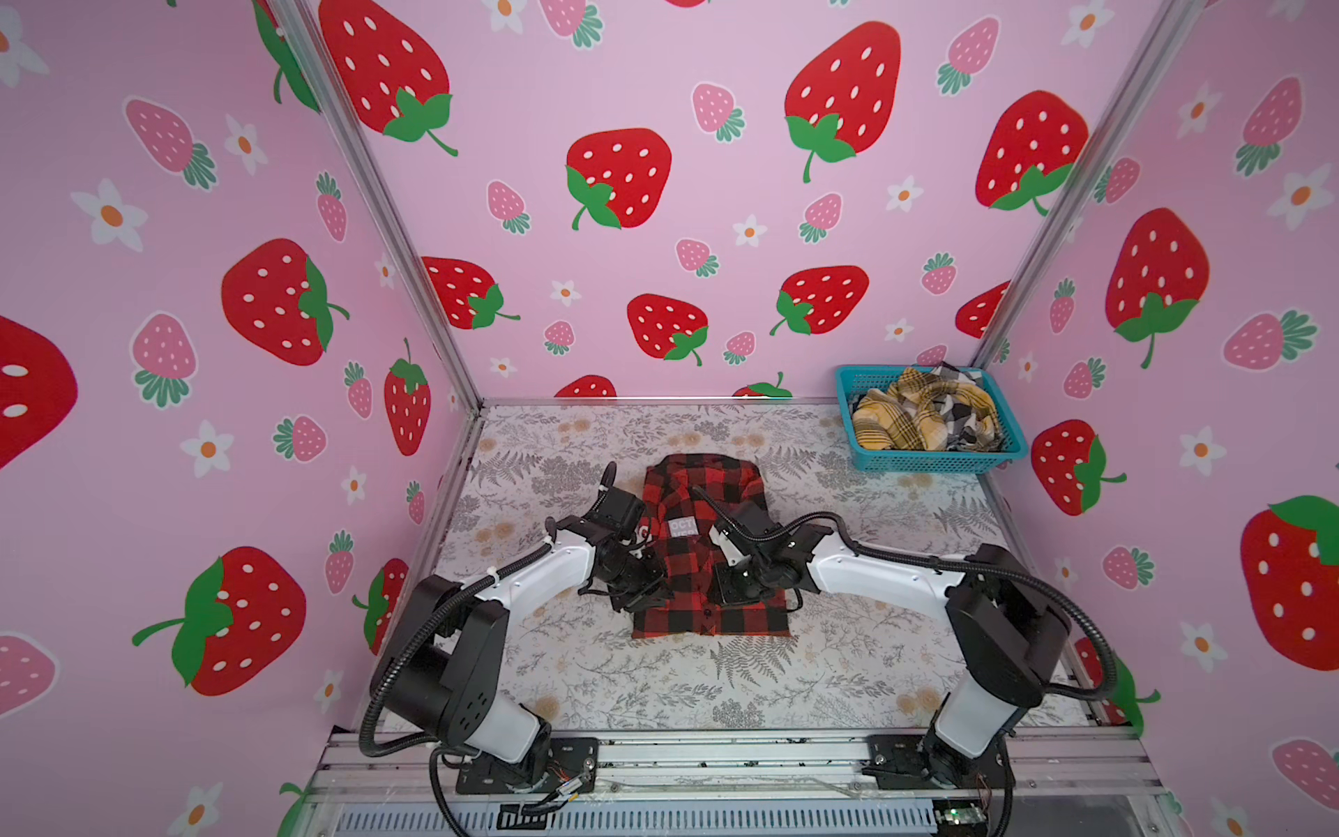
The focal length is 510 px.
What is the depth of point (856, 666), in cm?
84.9
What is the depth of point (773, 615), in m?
0.871
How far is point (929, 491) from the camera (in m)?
1.074
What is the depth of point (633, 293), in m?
1.060
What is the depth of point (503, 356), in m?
1.176
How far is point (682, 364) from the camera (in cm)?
119.4
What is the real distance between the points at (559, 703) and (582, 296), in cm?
76.8
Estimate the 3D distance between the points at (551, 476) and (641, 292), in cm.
43.4
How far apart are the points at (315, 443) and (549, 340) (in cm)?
51.6
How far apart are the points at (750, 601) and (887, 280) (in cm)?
70.1
